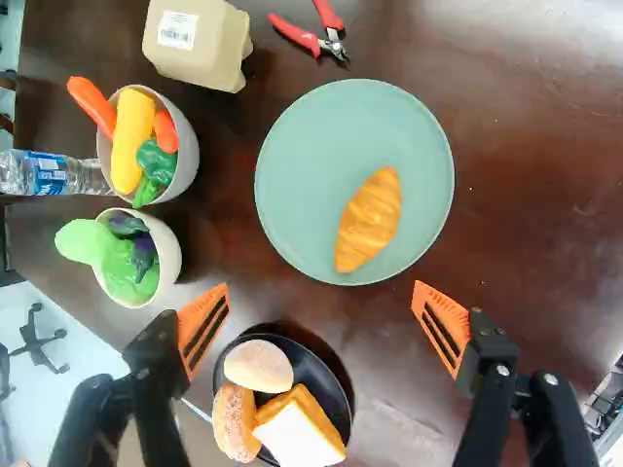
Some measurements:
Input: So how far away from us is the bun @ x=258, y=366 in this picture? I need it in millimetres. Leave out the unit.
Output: 336
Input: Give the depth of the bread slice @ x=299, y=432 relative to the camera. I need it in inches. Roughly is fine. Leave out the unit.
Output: 14
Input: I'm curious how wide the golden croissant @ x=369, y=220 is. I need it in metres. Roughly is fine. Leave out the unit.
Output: 0.07
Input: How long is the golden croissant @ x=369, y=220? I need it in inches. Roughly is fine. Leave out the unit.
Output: 5
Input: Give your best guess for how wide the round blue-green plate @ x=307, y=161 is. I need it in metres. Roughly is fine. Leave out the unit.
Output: 0.26
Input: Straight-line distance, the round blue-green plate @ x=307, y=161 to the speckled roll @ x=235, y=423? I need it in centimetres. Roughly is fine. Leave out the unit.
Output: 42
